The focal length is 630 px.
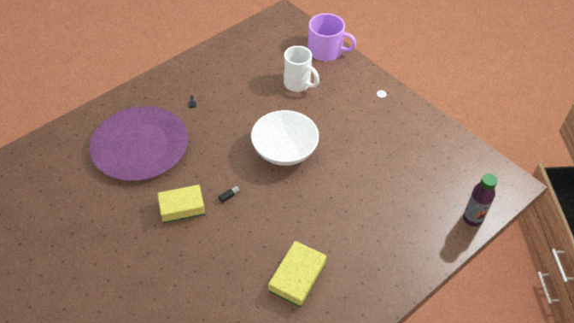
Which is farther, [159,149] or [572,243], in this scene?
[572,243]

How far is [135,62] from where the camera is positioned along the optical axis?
9.299 ft

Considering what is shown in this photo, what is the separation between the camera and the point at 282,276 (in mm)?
1218

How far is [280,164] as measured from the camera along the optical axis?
1384 mm

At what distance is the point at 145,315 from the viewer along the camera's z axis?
47.11 inches

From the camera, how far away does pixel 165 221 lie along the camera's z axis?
1321mm

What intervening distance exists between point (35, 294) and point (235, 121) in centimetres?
57.9

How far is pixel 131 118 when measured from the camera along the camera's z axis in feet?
4.91

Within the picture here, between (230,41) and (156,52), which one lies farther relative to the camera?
(156,52)

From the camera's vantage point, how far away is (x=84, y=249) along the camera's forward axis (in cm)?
128.3

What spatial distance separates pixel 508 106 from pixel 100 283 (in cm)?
201.8

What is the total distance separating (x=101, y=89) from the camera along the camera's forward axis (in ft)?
8.95

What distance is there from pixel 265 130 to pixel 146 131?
28.0cm

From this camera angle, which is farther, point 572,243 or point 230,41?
point 572,243

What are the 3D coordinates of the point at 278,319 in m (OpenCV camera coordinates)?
(-0.015, 0.296, 1.197)

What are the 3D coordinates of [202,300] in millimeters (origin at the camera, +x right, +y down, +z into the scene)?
(-163, 266, 1218)

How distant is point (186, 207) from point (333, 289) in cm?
34.3

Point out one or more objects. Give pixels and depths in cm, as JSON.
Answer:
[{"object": "bottle", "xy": [480, 200], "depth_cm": 126.3}, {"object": "mug", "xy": [327, 44], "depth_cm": 159.9}, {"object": "plate", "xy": [138, 143], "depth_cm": 145.5}, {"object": "bowl", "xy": [284, 138], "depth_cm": 147.1}]
